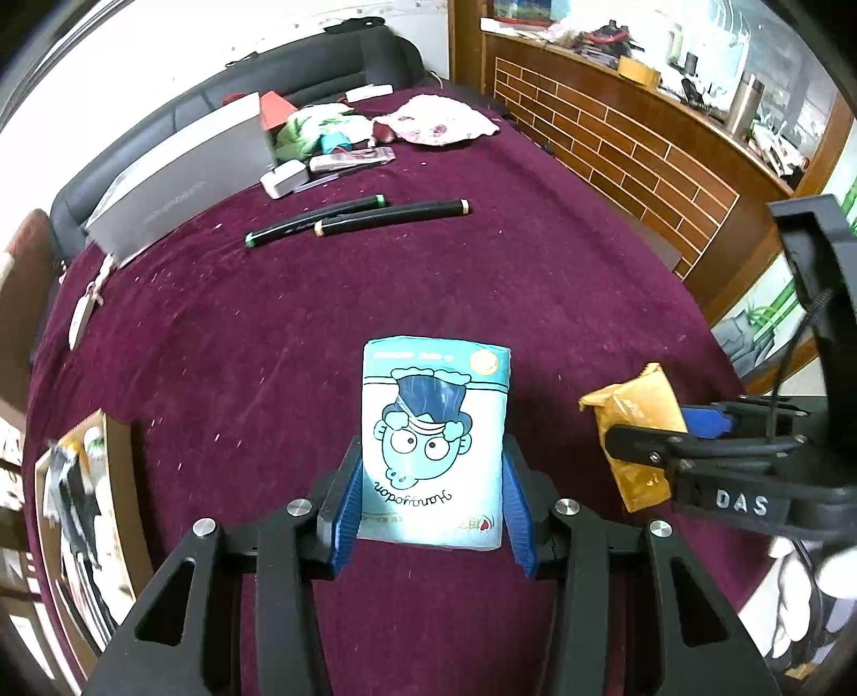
position of the white charger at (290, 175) wrt camera, x right, y down, z forward, units cm?
(-16.4, -21.9, 31.5)
Where in 3D space is the pale blue cartoon-faced tissue pack, relative to the camera? Use the camera axes x right, y down, z forward and give the answer in cm.
(0.1, 1.1, 10.8)
